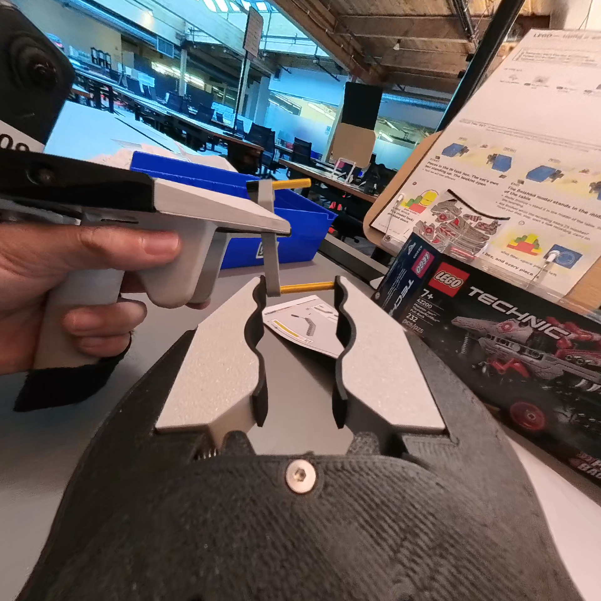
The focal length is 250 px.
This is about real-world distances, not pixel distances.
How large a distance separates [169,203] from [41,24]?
24.937ft

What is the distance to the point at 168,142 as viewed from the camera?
1.090 metres

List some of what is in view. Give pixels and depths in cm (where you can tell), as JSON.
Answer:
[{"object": "beam", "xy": [269, 250], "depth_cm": 14.1}, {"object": "blue bin", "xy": [295, 235]}, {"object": "printed instruction board", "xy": [520, 162], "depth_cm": 38.0}]

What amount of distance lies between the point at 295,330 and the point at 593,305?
0.366 metres

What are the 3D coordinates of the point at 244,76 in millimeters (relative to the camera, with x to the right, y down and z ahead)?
(-888, -3539, 3984)

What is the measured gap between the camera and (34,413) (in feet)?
0.511

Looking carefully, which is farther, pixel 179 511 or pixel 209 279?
pixel 209 279

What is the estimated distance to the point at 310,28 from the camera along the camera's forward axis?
4978 millimetres

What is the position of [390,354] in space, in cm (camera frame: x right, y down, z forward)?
(3.0, 1.8, 8.2)

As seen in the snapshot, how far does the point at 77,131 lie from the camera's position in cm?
73.8

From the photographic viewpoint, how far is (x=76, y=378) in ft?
0.444

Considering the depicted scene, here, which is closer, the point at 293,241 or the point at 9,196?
the point at 9,196

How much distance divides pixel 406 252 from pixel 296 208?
28.1cm

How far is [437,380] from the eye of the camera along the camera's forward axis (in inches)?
2.91

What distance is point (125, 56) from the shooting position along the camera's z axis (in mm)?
4969

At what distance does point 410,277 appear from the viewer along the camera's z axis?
0.322 m

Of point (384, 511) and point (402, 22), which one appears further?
point (402, 22)

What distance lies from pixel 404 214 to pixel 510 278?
0.218 metres
